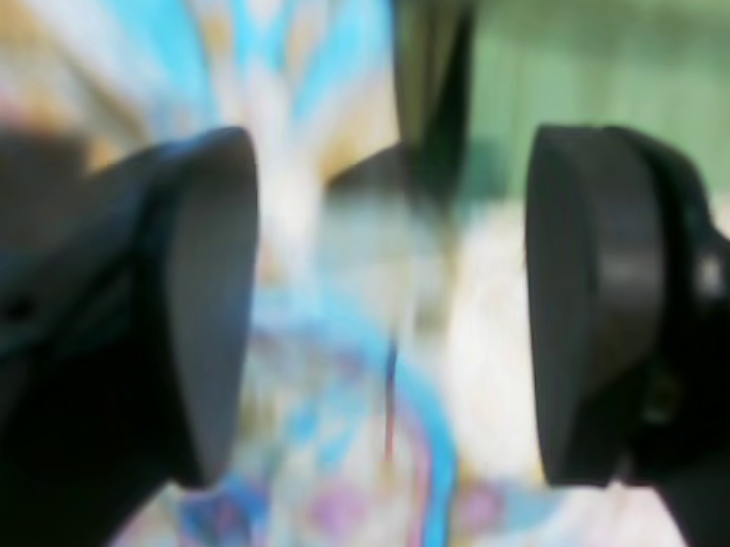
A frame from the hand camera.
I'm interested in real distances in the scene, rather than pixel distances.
Between the spot at pixel <34, 172> and the spot at pixel <616, 288>, the distance is 97 millimeters.
The z-distance from the camera to the spot at pixel <285, 439> is 156 millimeters.
The depth of the spot at pixel <34, 172> is 139 millimeters.
Taking the spot at pixel <616, 288> as the reference, the spot at pixel <423, 211> is farther away by 68 millimeters.
